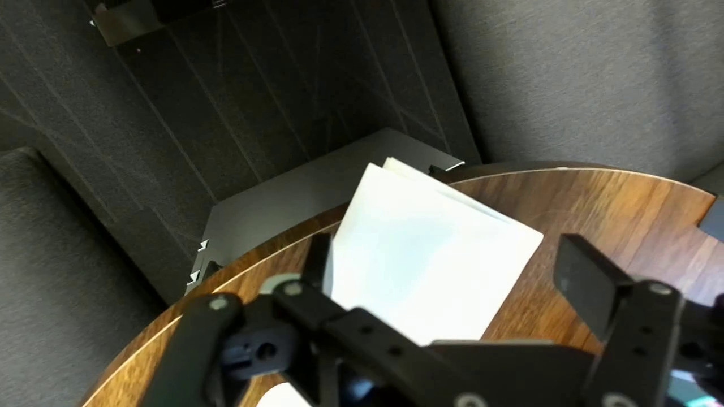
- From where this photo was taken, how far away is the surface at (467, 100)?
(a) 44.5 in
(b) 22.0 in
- a
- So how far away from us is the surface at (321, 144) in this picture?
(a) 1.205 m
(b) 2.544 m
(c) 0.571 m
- a
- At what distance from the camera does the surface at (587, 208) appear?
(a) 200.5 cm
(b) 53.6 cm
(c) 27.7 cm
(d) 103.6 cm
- c
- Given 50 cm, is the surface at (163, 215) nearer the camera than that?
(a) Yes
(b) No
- b
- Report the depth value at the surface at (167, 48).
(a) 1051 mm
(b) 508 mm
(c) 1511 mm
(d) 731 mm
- a
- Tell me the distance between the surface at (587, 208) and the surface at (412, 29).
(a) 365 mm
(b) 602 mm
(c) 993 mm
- c
